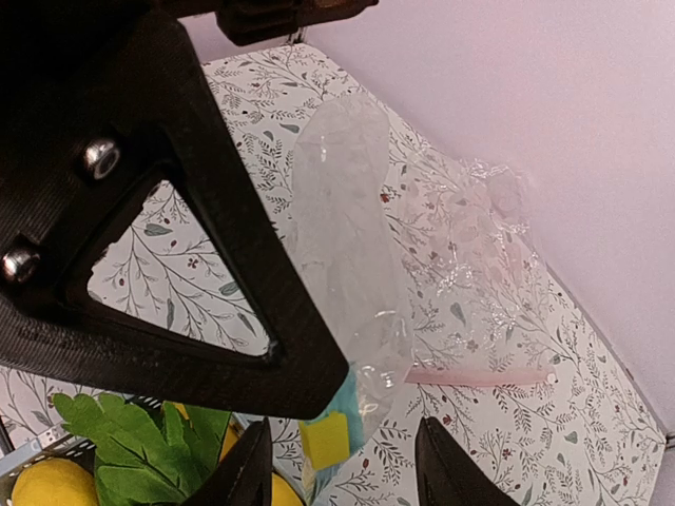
Distance of the spot at pixel (x=487, y=357) relative to the spot at pixel (x=576, y=355) (centimetres)? Just the number.
Answer:
19
Can you tell how far the spot at pixel (x=457, y=253) is from the camera (centimetres)? Just the number.
Answer:
48
Which is the closer of the two, the spot at pixel (x=243, y=486) or the pink strip at pixel (x=480, y=375)?
Answer:
spot at pixel (x=243, y=486)
How long would a straight line from the spot at pixel (x=559, y=20) to the bag at pixel (x=464, y=242) be (centimetres)? Just the number.
Answer:
35
What distance is there between the spot at pixel (x=470, y=339) and the teal strip at pixel (x=348, y=403) (centimetres)? Just the number.
Answer:
38
Please report the distance between the lens and the teal strip at pixel (x=348, y=403). In centimetres, please. Just the number.
Answer:
8
What's the distance from my viewpoint to the bag at pixel (x=464, y=242) (centimetres)? Just the number.
Answer:
49
